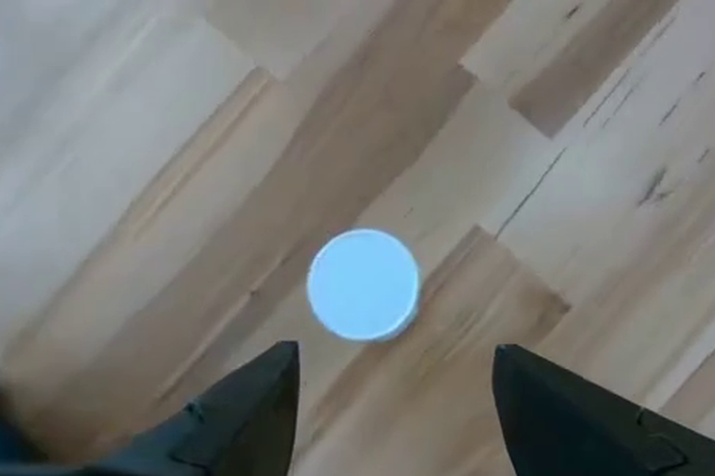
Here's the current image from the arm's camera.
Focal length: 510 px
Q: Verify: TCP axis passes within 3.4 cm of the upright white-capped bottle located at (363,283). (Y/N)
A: Y
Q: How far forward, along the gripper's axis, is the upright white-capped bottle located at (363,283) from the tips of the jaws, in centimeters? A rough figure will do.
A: Approx. 2 cm.
